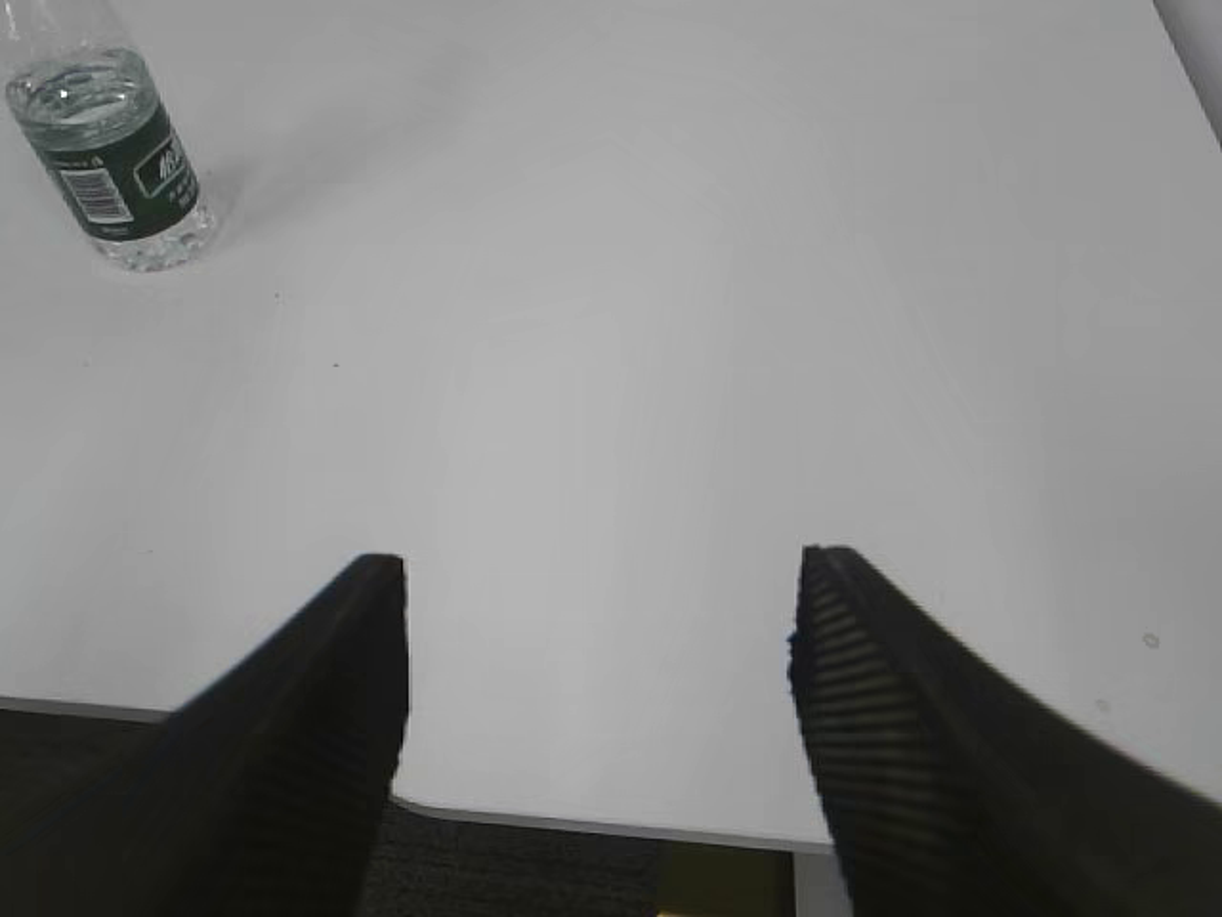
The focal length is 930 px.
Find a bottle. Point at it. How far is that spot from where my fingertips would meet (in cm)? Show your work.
Where the fingertips would meet: at (606, 620), depth ≈ 12.1 cm
Bottle: at (83, 96), depth ≈ 38.3 cm
Forward = object depth - fingertip depth = 38.3 - 12.1 = 26.2 cm
Right of the fingertips ≈ -21.5 cm
Down from the fingertips ≈ -15.8 cm
Straight-line distance = √(forward² + right² + down²) = √(26.2² + (-21.5)² + (-15.8)²) = 37.4 cm
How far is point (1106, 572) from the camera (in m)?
0.381
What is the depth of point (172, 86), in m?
0.547
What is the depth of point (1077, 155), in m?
0.534
